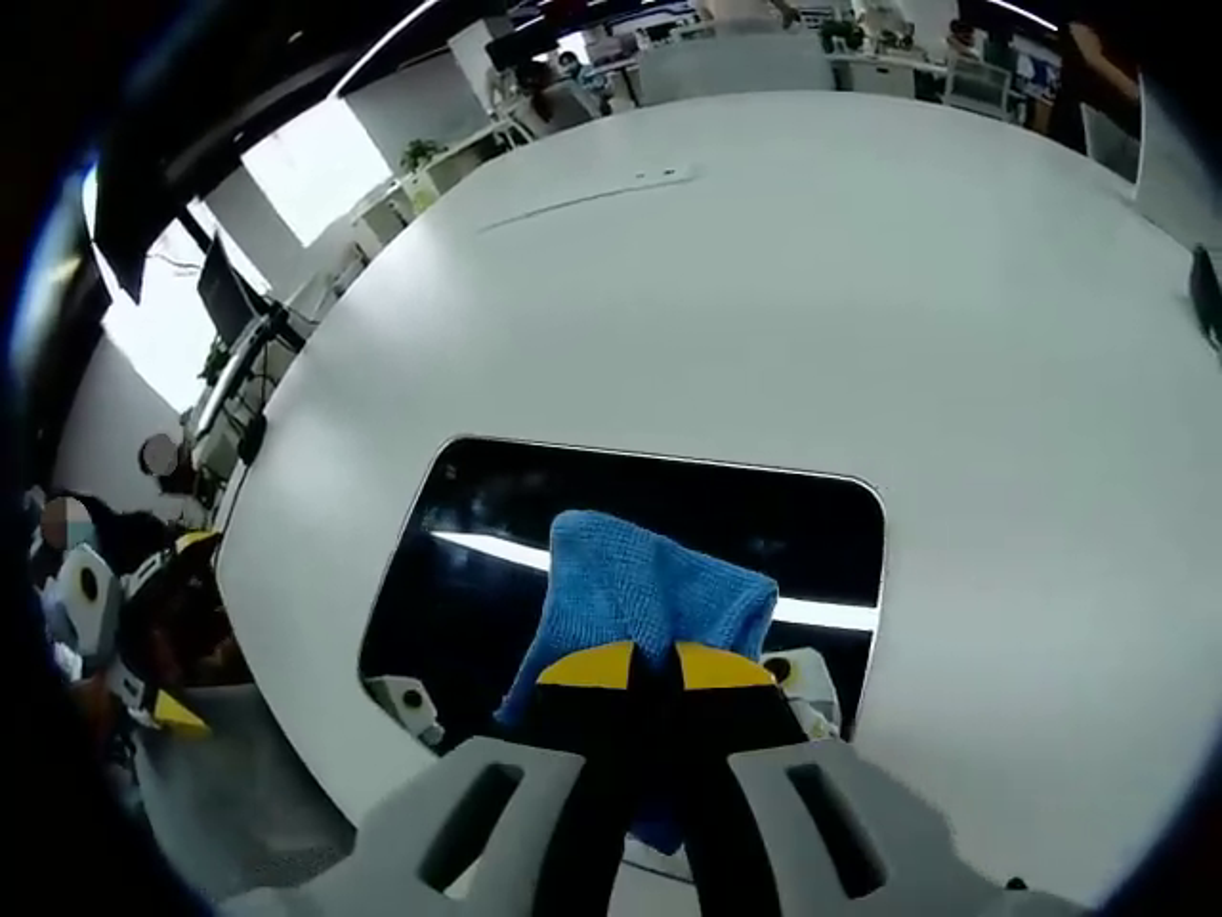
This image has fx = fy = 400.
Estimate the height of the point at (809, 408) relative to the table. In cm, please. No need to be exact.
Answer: 0 centimetres.
